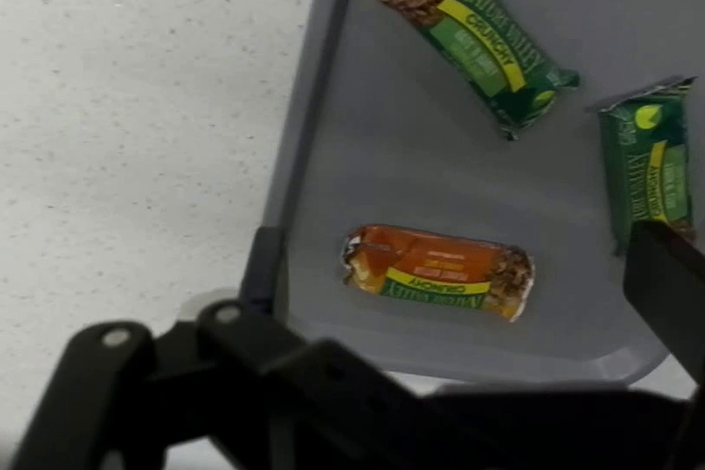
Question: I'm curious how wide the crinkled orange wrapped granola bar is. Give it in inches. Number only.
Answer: 1.7

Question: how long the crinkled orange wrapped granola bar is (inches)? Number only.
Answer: 4.9

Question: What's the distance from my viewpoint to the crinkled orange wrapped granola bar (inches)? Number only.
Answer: 15.3

